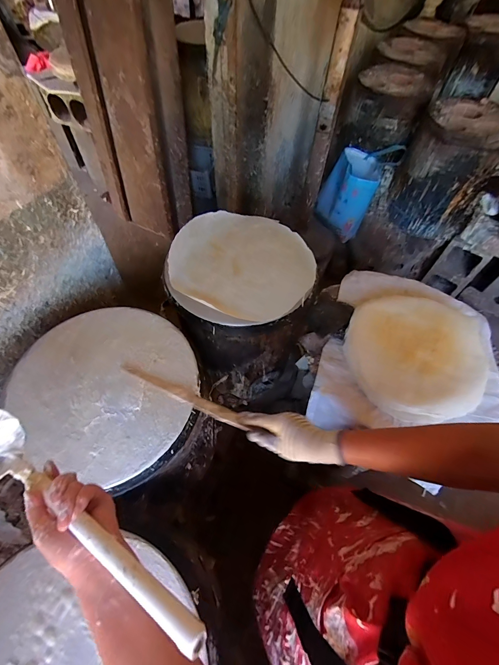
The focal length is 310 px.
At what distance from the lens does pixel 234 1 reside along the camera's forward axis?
1.040m

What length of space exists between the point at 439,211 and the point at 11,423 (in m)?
1.842

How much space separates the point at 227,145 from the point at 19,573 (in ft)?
5.199

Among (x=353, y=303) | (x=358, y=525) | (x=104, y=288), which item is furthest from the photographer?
(x=353, y=303)

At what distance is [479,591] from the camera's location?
8.34 inches

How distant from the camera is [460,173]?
55.25 inches

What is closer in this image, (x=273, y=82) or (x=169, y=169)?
(x=273, y=82)

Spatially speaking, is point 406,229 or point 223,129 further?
point 406,229

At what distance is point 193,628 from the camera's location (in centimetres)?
22.0

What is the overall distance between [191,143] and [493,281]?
1.862 metres

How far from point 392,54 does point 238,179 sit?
1.124m

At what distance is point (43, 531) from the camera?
301 mm

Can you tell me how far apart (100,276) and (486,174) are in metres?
1.645

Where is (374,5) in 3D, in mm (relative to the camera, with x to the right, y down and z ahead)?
(447, -1176, 1155)

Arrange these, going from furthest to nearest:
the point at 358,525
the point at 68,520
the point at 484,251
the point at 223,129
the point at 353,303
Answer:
1. the point at 484,251
2. the point at 223,129
3. the point at 353,303
4. the point at 358,525
5. the point at 68,520

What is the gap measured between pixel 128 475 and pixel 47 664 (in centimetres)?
23.8

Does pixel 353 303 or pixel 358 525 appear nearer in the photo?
pixel 358 525

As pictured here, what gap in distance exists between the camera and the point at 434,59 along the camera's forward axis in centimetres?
184.5

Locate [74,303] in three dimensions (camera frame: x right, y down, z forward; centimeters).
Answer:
(-48.3, -7.9, 82.6)

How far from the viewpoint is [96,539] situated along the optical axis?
0.280 m

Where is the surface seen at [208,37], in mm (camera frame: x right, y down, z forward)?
(-157, -1118, 1191)

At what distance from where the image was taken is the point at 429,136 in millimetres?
1363

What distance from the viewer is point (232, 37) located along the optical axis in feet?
3.638
